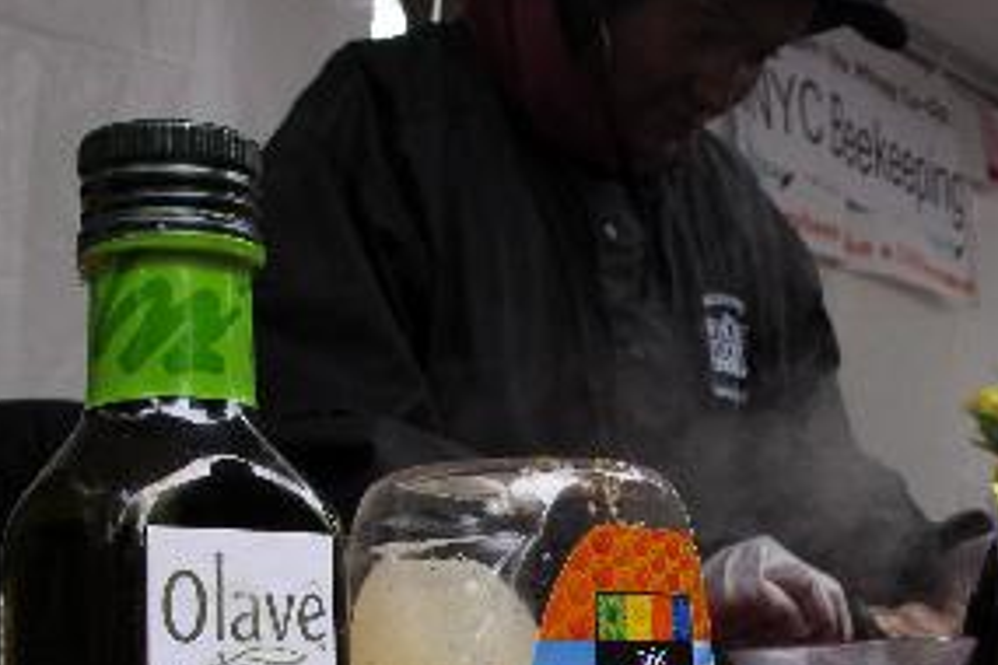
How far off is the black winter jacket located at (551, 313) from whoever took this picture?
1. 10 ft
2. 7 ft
2

